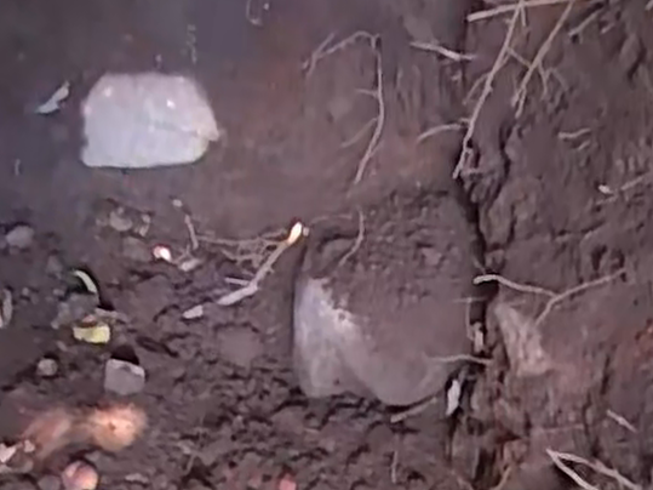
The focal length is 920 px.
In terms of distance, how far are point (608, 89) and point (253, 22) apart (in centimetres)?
47.3

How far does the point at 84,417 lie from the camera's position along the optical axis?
4.086 feet

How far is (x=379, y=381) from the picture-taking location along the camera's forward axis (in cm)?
117.9

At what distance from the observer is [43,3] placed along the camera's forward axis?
1198mm

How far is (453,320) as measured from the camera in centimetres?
111.1

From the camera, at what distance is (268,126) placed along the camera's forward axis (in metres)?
1.298

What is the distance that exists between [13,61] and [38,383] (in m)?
0.452

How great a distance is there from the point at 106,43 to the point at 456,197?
526 millimetres

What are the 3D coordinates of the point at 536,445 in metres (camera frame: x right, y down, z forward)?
(0.221, 0.211, 0.999)

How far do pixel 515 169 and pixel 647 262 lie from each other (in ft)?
0.667

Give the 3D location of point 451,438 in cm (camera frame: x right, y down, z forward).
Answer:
(15.0, 23.3, 113.8)

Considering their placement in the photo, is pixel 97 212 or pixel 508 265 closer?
pixel 508 265

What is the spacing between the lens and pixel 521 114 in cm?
107.2

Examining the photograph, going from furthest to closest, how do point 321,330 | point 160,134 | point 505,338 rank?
point 160,134 > point 321,330 > point 505,338

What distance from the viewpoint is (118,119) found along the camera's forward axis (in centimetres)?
130.1

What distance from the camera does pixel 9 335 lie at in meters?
1.350

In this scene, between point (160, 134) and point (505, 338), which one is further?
point (160, 134)

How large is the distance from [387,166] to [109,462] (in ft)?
1.776

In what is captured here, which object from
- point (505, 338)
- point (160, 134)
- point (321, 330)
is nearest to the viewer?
point (505, 338)

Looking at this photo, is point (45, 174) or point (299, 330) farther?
point (45, 174)

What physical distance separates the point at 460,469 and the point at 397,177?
15.62 inches

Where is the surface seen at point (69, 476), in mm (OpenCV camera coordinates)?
(-328, 294, 1177)

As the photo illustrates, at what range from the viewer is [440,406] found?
3.849 feet
